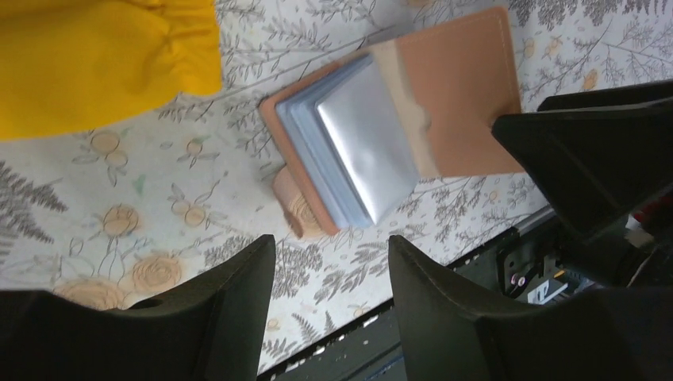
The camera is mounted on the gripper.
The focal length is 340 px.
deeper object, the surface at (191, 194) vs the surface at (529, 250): the surface at (529, 250)
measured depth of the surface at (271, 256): 131 millimeters
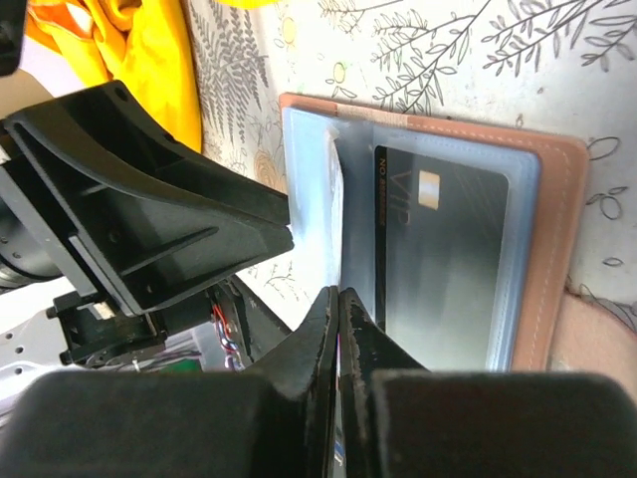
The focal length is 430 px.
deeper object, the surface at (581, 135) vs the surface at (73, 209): the surface at (73, 209)
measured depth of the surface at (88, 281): 203 millimeters
